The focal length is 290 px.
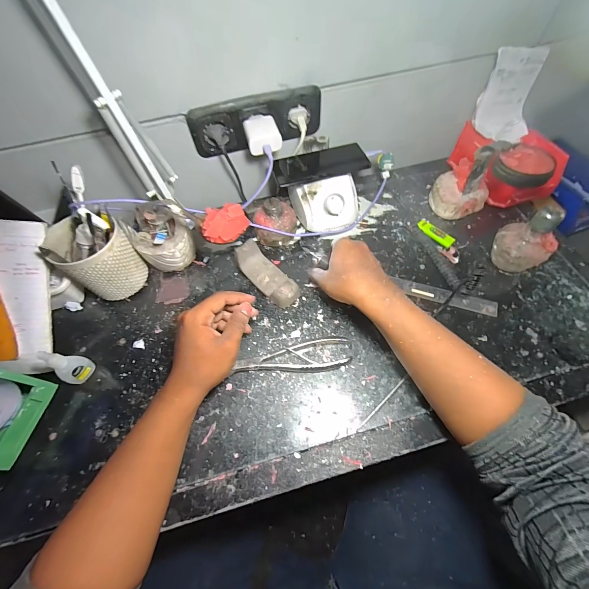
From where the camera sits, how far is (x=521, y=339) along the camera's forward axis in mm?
413

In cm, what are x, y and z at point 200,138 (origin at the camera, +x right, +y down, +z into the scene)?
(-15.4, -25.7, 47.6)

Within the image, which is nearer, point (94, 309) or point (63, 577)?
point (63, 577)

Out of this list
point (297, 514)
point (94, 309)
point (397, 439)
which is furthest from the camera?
point (297, 514)

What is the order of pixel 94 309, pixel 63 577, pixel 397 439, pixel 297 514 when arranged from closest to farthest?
1. pixel 63 577
2. pixel 397 439
3. pixel 94 309
4. pixel 297 514

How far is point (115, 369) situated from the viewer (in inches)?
16.27

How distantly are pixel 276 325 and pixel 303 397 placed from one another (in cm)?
11.3

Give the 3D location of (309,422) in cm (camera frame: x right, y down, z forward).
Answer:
(2.0, 16.5, 37.2)

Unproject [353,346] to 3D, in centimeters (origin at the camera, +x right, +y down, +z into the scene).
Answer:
(8.6, 7.6, 42.1)

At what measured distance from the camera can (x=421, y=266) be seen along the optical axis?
48.5cm

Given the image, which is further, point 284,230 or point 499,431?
point 284,230

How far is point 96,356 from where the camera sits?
1.389ft

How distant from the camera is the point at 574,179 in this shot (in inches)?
27.81

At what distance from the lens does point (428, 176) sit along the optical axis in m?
0.600

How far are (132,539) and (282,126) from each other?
1.907 ft

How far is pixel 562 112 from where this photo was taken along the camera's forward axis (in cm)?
81.2

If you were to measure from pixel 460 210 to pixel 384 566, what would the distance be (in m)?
0.580

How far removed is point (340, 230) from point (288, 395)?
30.2cm

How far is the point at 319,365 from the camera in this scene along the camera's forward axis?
0.400 metres

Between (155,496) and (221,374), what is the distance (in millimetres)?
136

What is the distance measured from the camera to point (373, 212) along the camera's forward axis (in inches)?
21.74

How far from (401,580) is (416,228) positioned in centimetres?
53.1

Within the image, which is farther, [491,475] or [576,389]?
[576,389]
